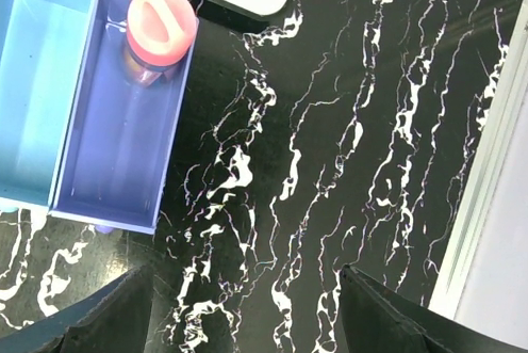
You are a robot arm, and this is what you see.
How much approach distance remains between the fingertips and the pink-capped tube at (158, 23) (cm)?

Approximately 16.9 cm.

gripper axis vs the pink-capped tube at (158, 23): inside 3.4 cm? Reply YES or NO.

NO

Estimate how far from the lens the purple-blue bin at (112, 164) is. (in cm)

Roughly 37.2 cm.

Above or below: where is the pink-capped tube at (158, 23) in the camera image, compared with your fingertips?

Above.

